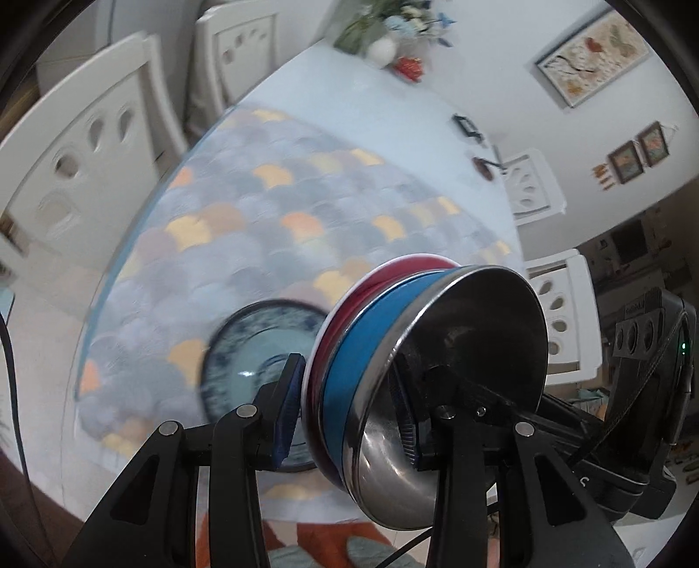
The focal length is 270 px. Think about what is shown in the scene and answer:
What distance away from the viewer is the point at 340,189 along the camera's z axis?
38.3 cm

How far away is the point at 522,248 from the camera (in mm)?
743

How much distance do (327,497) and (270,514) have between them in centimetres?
7.1

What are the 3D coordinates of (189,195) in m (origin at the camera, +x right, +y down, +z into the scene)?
(-0.192, -0.118, 0.274)

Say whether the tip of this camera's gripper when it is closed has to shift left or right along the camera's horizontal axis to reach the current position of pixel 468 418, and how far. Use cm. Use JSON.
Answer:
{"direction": "right", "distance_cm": 3.9}

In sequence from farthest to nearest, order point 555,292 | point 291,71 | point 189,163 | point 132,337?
point 555,292 > point 291,71 > point 189,163 > point 132,337

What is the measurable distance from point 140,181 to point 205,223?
0.686 feet

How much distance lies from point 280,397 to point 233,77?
0.677m

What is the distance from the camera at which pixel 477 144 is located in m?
0.786

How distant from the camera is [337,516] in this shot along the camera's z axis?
0.790 ft

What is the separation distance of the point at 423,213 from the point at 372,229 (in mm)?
131

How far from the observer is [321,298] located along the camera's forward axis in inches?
12.33

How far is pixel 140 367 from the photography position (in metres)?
0.199

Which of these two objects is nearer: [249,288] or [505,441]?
[505,441]

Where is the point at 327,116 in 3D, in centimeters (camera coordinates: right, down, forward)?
(-3.8, -34.7, 45.0)

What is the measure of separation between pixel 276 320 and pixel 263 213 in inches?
5.48

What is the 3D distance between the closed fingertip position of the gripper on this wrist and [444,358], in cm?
6.9

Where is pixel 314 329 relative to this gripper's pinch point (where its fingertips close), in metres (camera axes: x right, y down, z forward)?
(-0.033, 0.005, 0.150)

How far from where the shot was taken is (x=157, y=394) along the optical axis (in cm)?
19.9

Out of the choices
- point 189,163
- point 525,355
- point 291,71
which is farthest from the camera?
point 291,71

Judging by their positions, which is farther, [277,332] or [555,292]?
[555,292]

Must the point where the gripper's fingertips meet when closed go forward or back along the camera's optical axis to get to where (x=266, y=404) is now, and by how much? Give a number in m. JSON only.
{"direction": "back", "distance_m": 0.049}

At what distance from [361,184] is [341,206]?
68mm

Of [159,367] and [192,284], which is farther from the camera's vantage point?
[192,284]

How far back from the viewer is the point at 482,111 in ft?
2.674

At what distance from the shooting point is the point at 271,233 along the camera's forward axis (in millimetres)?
310

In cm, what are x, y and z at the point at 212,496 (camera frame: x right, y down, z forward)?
(-3.1, 4.8, 4.3)
